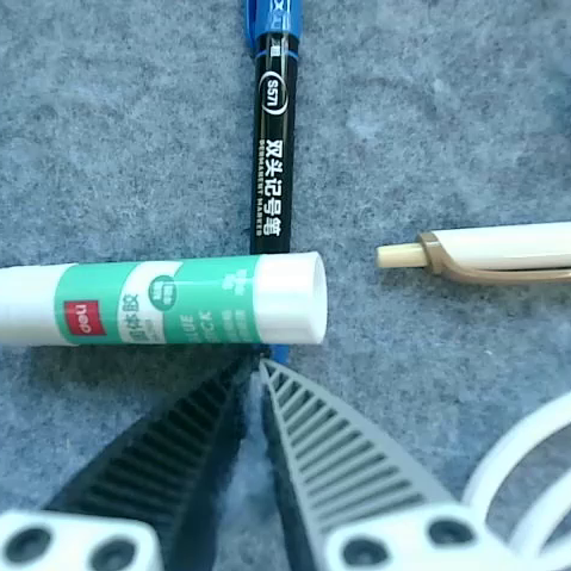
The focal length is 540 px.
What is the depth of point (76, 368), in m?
0.14
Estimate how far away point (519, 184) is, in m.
0.14
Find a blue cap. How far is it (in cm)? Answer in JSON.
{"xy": [271, 20], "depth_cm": 13.6}
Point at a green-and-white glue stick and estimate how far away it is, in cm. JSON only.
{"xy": [267, 298], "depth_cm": 11.3}
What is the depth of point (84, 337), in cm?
12.6
